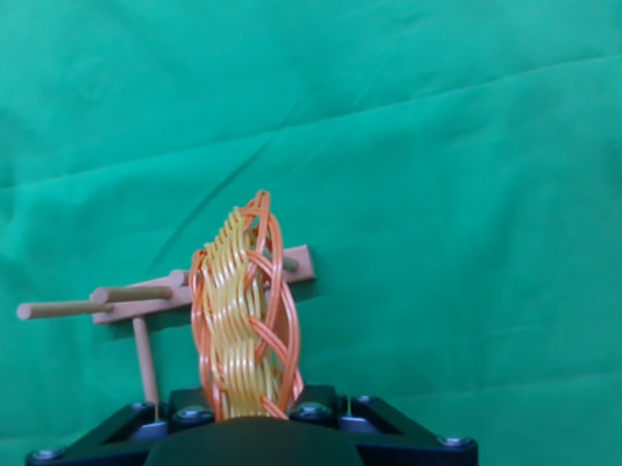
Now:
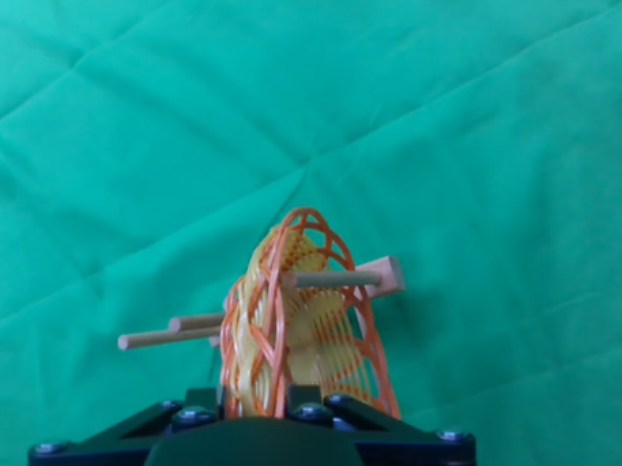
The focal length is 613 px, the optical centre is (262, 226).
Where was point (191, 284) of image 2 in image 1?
[119, 224]
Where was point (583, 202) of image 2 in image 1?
[544, 238]
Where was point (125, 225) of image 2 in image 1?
[56, 142]
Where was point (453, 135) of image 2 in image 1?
[436, 139]
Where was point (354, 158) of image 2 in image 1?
[328, 135]
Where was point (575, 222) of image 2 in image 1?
[531, 256]
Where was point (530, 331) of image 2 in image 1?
[461, 352]
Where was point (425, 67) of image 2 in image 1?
[424, 60]
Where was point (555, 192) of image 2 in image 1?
[520, 222]
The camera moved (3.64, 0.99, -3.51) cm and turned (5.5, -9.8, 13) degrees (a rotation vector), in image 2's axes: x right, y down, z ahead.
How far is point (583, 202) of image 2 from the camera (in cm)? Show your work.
Match in image 1: (544, 238)
Lens distortion: small
Corrected for the turn = (544, 238) rotated by (-5.5, 9.8, -13) degrees = (685, 218)
Disparity in x = 685 - 583 = 102 px
Pixels from centre = 685 - 262 = 423 px
Depth = (focal length × move right - pixels from centre × move ahead) / disparity = (613 × 3.64 - 423 × (-3.51)) / 102 = (2231.32 - (-1484.73)) / 102 = 3716.05 / 102 = 36.4 cm
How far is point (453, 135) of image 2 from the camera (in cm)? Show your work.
Match in image 1: (436, 139)
Lens distortion: small
Corrected for the turn = (436, 139) rotated by (-5.5, 9.8, -13) degrees = (533, 144)
Disparity in x = 533 - 453 = 80 px
Pixels from centre = 533 - 262 = 271 px
Depth = (focal length × move right - pixels from centre × move ahead) / disparity = (613 × 3.64 - 271 × (-3.51)) / 80 = (2231.32 - (-951.21)) / 80 = 3182.53 / 80 = 39.8 cm
